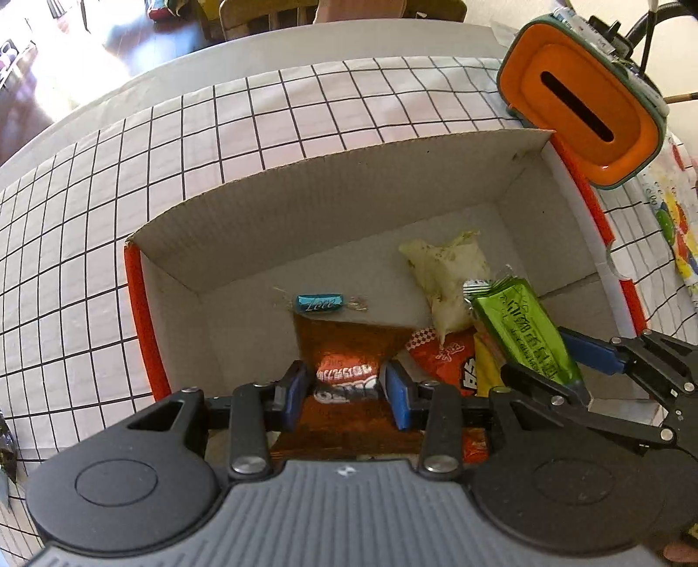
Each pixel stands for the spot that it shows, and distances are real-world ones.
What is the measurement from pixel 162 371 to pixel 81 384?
0.181m

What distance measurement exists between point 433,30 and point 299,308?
0.456 meters

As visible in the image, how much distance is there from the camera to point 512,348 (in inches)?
7.01

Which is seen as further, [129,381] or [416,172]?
[129,381]

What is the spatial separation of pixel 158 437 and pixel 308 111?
319mm

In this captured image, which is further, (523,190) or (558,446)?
(523,190)

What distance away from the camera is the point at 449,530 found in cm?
4.1

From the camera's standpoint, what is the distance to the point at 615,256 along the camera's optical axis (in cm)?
28.4

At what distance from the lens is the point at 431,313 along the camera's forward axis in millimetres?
248

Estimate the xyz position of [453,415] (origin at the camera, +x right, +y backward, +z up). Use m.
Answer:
(0.029, -0.080, -0.033)

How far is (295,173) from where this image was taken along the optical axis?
15.7 cm

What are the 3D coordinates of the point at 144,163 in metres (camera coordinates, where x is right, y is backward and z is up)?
(-0.205, -0.269, 0.130)

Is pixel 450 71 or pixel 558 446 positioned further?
pixel 450 71

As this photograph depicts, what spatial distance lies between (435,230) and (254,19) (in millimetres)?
512

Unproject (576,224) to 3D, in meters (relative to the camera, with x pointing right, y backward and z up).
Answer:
(0.165, -0.187, 0.047)

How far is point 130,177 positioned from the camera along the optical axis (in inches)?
10.38

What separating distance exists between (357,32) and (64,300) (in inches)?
18.78

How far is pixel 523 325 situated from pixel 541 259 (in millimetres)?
90

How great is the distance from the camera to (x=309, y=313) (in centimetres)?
23.8

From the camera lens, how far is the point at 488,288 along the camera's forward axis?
0.196 metres

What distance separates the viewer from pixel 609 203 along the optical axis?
30.4 cm

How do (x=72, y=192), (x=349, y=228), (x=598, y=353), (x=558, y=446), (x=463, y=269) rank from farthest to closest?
1. (x=72, y=192)
2. (x=349, y=228)
3. (x=463, y=269)
4. (x=598, y=353)
5. (x=558, y=446)

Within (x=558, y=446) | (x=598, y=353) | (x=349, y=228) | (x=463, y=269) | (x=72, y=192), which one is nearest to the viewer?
(x=558, y=446)
